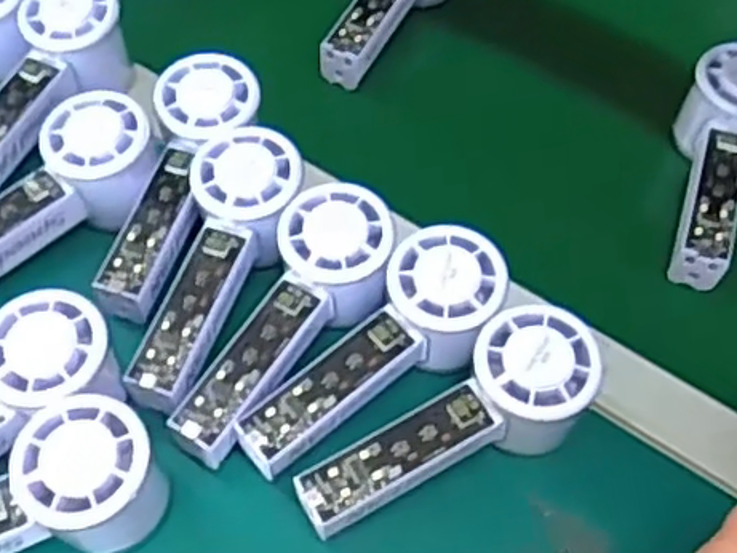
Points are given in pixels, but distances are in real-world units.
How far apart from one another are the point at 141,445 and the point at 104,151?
17.1cm

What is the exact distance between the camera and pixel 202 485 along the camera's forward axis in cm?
43.9

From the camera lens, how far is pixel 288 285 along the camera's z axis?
468mm

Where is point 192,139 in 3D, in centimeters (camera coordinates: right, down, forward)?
(-9.5, -7.4, 50.5)

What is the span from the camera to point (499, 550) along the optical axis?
447 mm

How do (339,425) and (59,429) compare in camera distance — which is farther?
(339,425)

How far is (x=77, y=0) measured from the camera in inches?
21.62

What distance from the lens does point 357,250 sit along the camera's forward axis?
1.524 ft

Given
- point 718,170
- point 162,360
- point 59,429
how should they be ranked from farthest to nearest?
point 718,170, point 162,360, point 59,429

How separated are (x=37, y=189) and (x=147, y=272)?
0.078 m

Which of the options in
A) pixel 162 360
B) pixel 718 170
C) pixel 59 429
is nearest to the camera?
pixel 59 429

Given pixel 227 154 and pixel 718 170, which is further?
pixel 718 170

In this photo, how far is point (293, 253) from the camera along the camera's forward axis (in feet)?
1.518

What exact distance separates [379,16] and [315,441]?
0.295 meters

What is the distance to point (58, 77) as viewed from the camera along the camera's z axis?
1.788 feet

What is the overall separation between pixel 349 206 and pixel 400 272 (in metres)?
0.044

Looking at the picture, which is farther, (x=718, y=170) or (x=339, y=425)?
(x=718, y=170)

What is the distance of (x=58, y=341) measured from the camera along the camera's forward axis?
42.1 centimetres

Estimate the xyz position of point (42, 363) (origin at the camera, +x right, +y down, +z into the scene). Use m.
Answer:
(-0.146, 0.039, 0.416)

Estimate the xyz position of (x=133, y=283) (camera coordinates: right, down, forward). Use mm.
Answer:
(-120, 4, 475)

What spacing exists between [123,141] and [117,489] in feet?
0.630

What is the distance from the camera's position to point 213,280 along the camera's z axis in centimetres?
47.0
